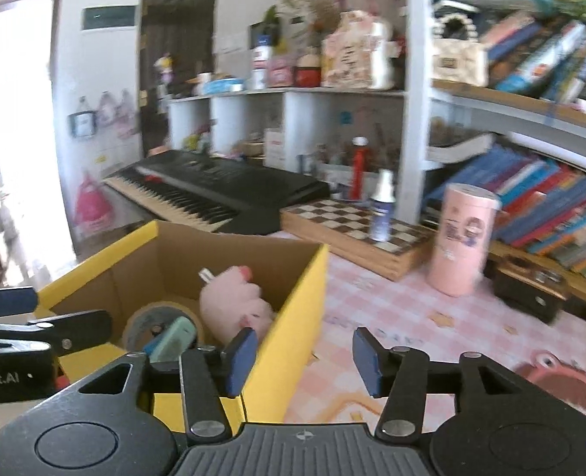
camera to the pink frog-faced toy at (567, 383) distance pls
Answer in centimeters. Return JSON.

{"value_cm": 26.4}

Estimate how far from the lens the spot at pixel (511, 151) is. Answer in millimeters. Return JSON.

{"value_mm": 501}

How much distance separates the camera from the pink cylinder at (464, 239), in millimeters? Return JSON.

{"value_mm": 420}

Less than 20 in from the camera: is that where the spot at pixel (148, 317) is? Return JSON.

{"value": true}

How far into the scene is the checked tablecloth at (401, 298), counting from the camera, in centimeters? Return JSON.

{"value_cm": 45.3}

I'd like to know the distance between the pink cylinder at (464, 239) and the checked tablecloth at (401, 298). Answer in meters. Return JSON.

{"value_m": 0.128}

